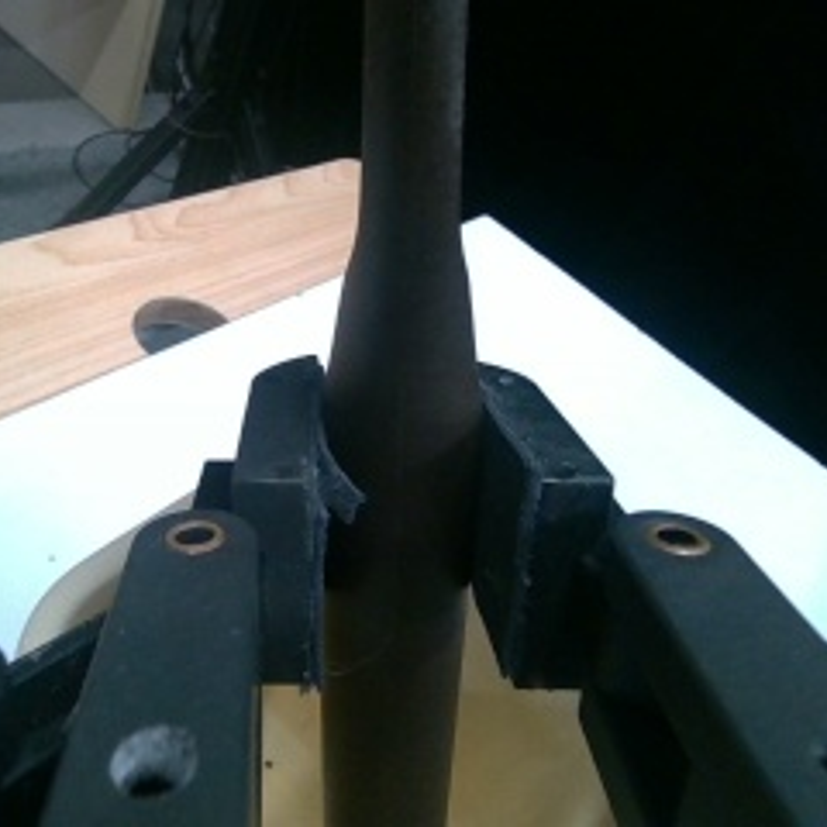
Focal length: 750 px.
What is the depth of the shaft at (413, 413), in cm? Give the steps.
Physical size ~ 1.8 cm
Opposite edges: (325, 413), (477, 413)
Size in the image = 477 - 325 = 152 px
Distance from the camera = focal length * physical size / size in the image = 750 * 1.8 / 152 = 8.9 cm
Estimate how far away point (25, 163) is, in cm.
156.1
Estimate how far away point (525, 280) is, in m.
0.448
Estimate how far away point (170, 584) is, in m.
0.066
